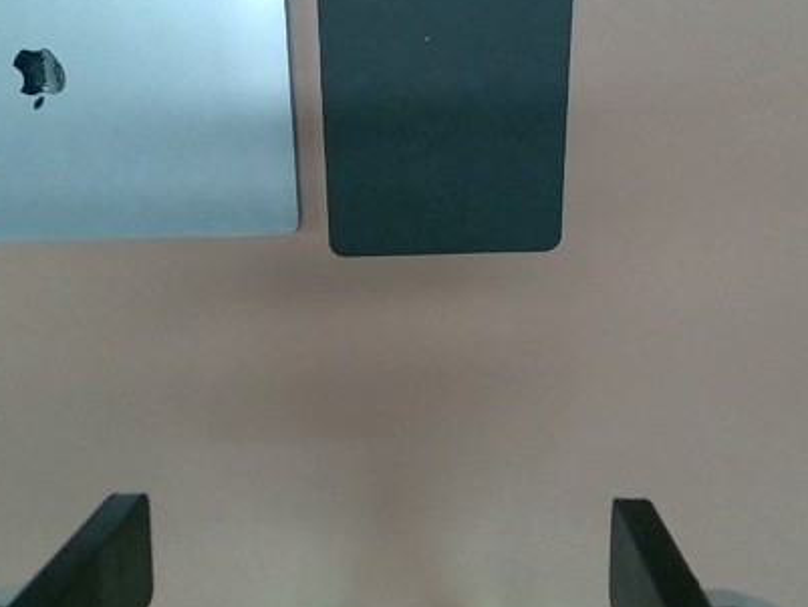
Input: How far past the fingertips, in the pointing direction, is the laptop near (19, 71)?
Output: 13.1 inches
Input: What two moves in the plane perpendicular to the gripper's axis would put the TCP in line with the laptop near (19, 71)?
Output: left: 9.8 inches, then up: 5.0 inches
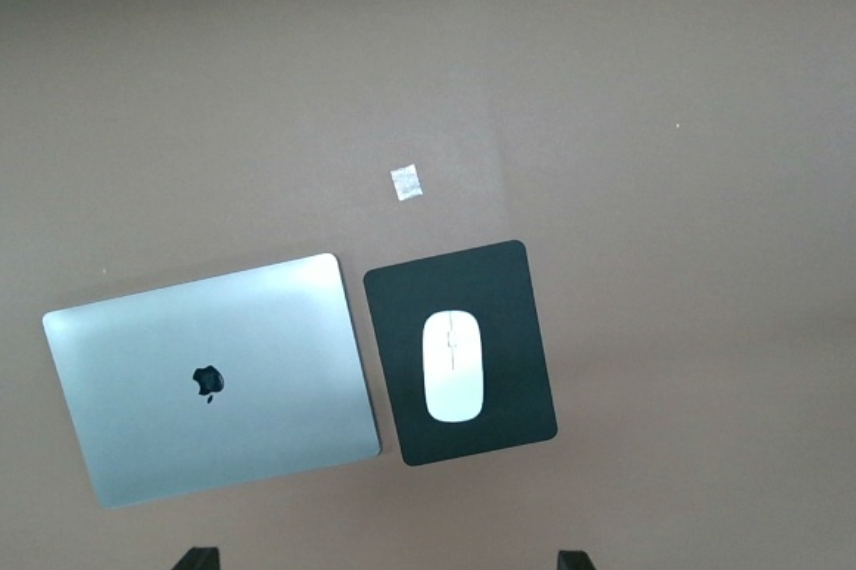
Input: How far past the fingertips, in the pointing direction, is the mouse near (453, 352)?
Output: 16.0 inches
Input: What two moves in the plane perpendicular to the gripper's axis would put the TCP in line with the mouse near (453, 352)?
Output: right: 1.4 inches, then up: 0.9 inches
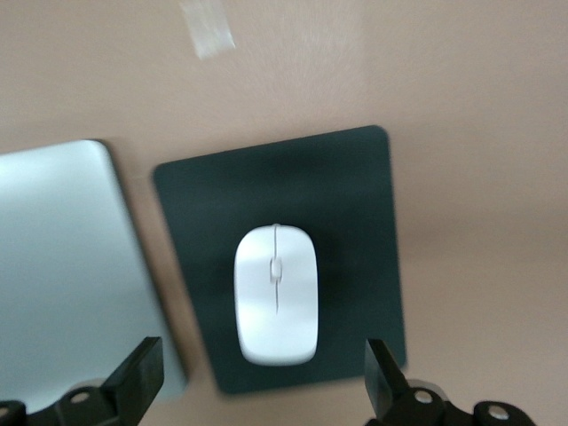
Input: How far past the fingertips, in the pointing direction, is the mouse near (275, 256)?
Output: 3.3 inches
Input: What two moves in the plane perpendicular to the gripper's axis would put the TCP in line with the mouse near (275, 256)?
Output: right: 0.1 inches, then up: 1.0 inches
